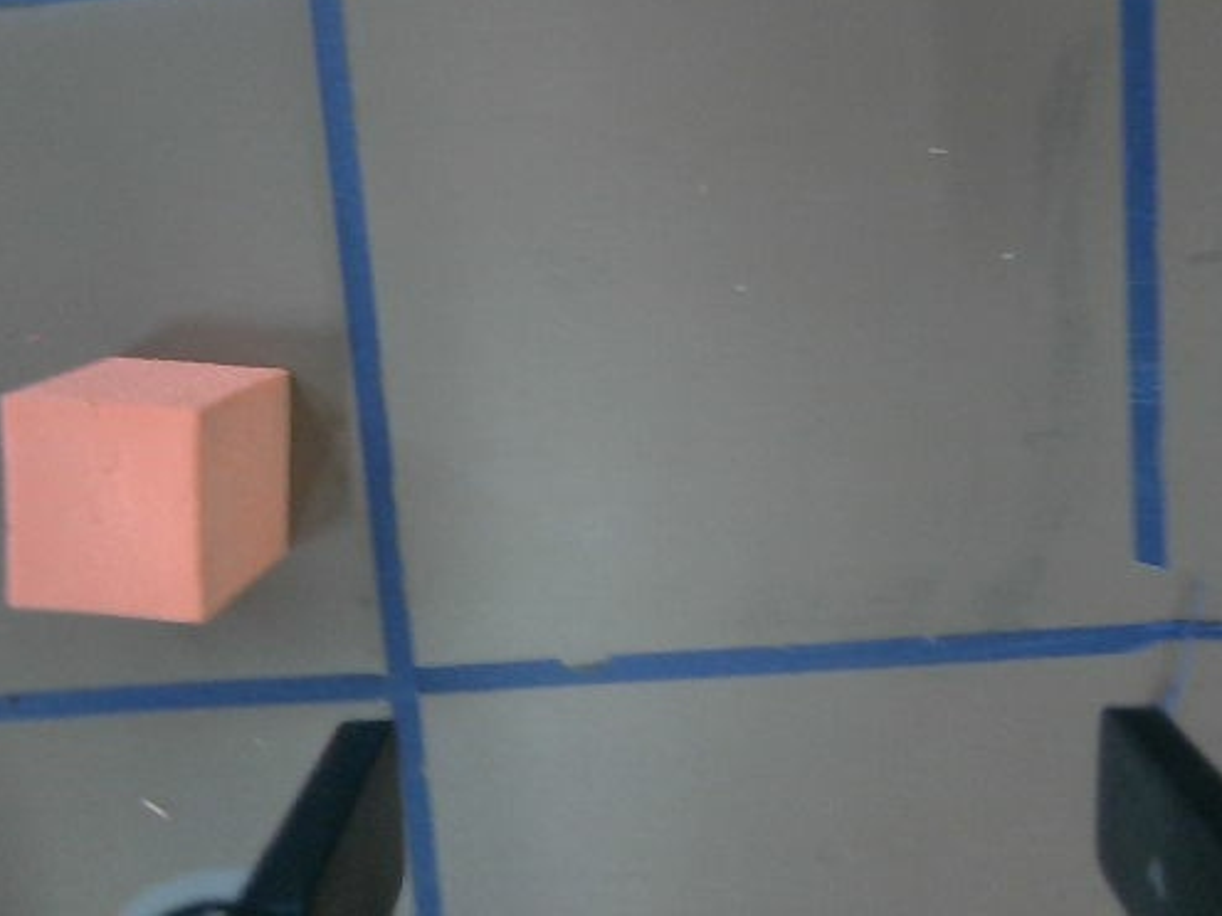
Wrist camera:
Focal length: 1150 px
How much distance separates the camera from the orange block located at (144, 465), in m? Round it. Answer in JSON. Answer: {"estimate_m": 0.31}
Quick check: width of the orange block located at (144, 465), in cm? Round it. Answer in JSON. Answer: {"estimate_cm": 8}
